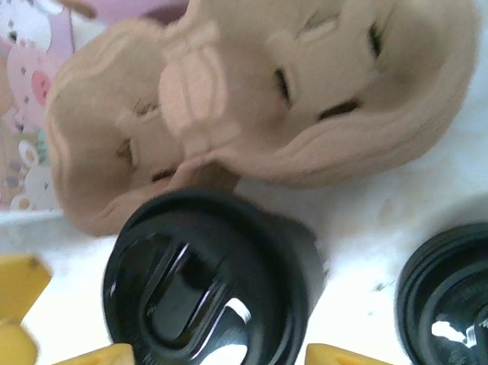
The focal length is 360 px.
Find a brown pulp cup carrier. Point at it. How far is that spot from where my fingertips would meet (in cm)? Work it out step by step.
Where the fingertips would meet: pixel (219, 361), depth ≈ 9.3 cm
Brown pulp cup carrier: pixel (272, 92), depth ≈ 17.6 cm
Forward = object depth - fingertip depth = 17.6 - 9.3 = 8.3 cm
Right of the fingertips ≈ 2.6 cm
Down from the fingertips ≈ -10.0 cm
Total distance = √(forward² + right² + down²) = √(8.3² + 2.6² + (-10.0)²) = 13.3 cm
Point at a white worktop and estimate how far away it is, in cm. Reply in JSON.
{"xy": [364, 239], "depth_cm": 21.5}
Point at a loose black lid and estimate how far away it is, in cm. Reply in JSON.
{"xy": [460, 313], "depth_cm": 15.3}
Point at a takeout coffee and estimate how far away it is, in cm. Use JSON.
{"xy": [212, 317], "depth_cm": 12.0}
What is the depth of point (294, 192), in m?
0.234
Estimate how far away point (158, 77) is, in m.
0.201
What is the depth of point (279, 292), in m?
0.125
